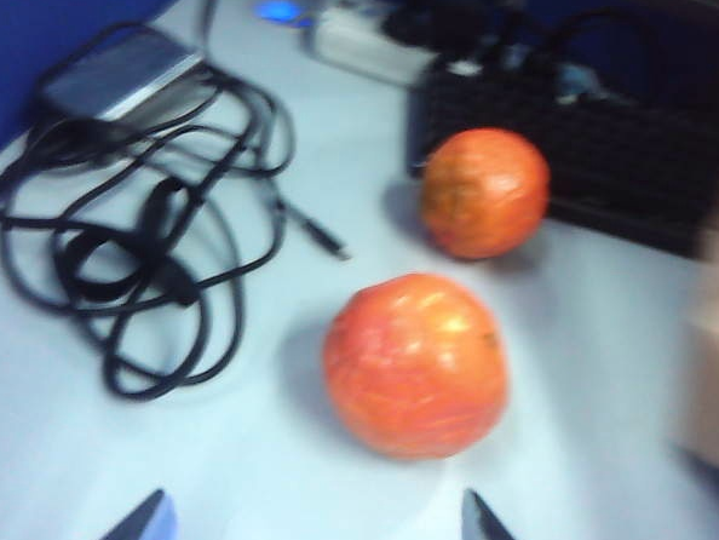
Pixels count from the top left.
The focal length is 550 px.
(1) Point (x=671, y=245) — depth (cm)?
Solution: 40.0 centimetres
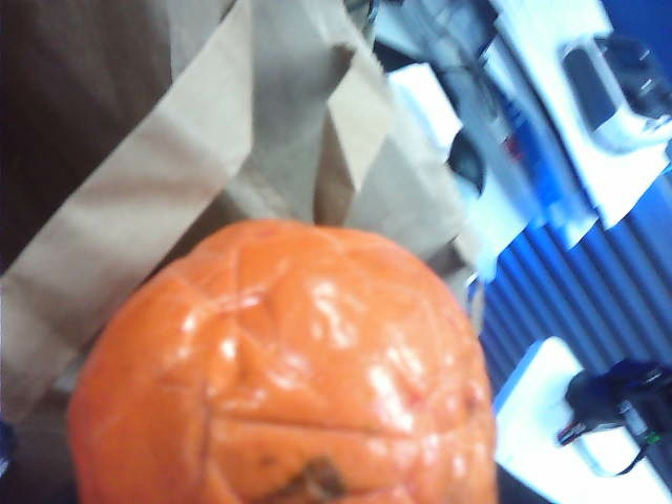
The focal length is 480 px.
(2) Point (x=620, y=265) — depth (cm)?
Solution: 90.6 centimetres
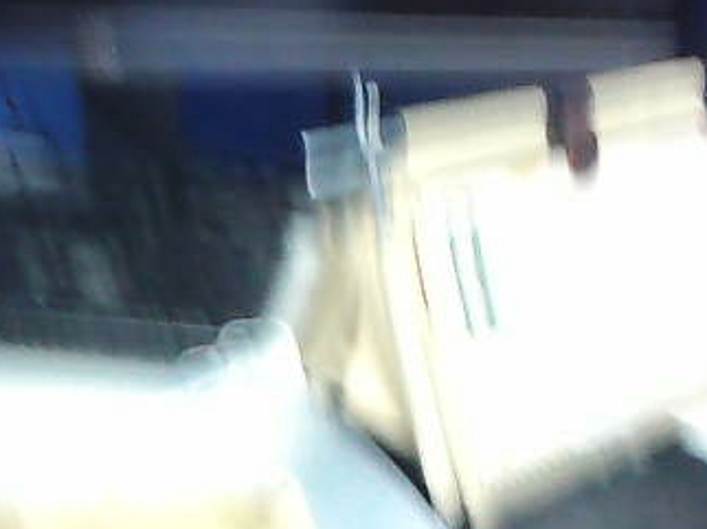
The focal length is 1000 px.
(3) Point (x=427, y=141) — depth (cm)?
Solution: 39.9 centimetres
